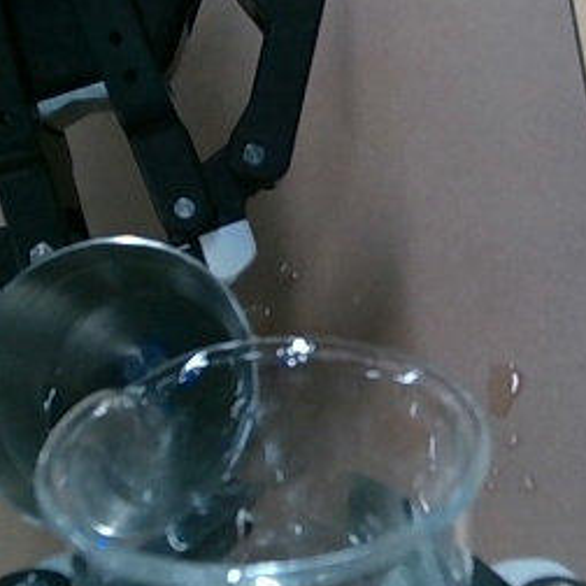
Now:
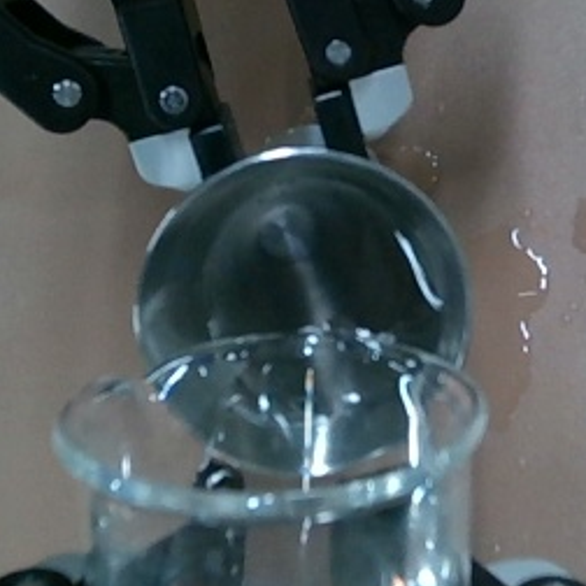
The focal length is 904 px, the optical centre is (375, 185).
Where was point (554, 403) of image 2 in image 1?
hidden
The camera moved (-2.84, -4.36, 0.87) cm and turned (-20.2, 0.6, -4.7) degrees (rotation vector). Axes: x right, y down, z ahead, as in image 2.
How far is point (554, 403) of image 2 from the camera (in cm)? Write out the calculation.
Match in image 1: hidden, so can't triangulate
Depth by eye ≈ 25.1 cm
